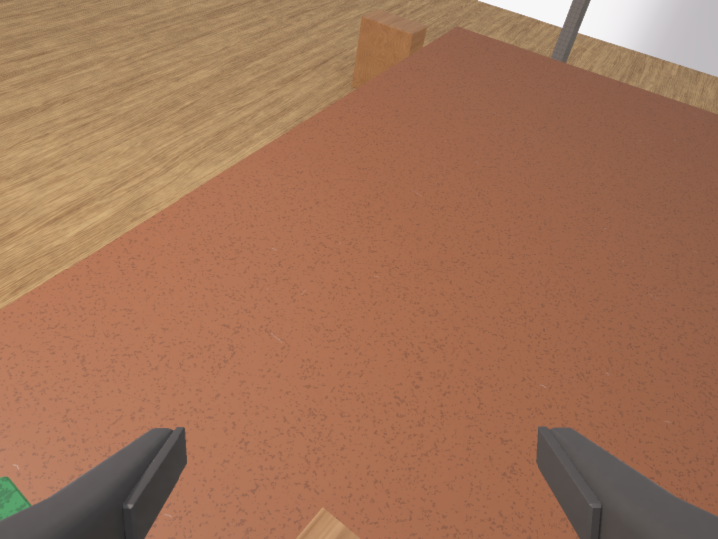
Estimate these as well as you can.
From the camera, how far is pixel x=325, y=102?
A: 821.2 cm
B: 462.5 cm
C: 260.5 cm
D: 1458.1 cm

C

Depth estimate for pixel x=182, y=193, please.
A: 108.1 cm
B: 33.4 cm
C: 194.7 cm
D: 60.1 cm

C

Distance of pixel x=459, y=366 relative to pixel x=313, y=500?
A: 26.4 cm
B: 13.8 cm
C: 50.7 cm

B

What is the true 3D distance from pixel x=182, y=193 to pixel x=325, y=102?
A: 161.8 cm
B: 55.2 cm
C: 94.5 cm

C

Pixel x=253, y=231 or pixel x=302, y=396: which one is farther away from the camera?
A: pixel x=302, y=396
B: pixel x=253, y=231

B

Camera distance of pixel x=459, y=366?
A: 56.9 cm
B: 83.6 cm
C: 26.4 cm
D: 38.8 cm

D

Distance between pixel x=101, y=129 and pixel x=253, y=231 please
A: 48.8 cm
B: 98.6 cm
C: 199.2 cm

C

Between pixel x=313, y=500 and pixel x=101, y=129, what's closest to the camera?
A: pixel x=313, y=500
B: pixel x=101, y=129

A

